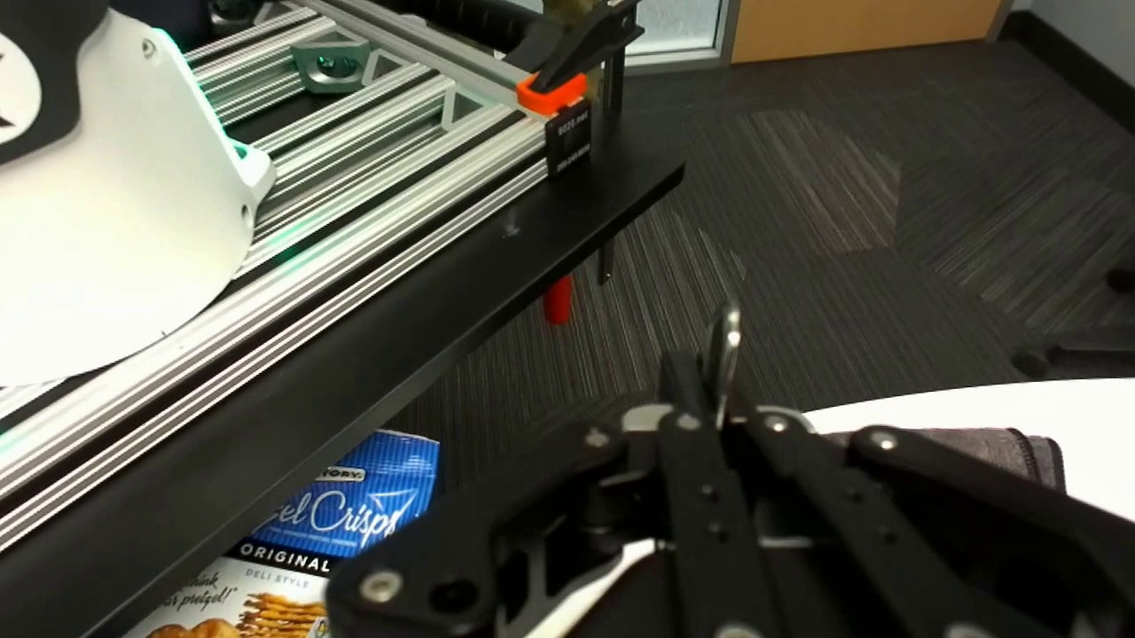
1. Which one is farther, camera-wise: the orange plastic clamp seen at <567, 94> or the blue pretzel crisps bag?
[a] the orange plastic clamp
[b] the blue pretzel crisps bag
[a]
